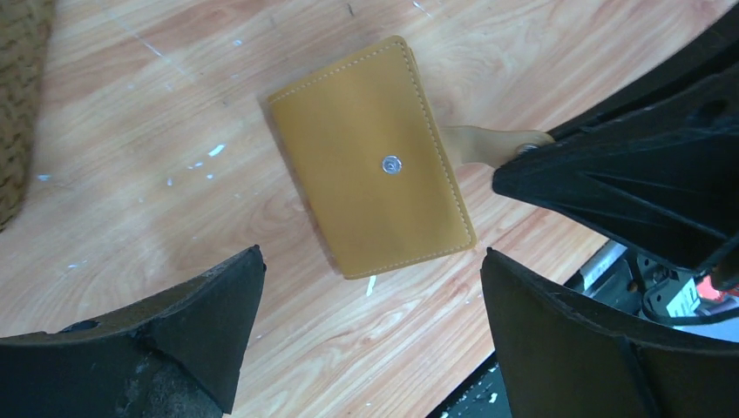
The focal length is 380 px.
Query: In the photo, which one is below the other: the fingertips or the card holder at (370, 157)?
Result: the fingertips
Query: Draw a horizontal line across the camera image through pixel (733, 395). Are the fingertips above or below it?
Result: above
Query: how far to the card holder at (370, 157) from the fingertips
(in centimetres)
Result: 5.3 centimetres
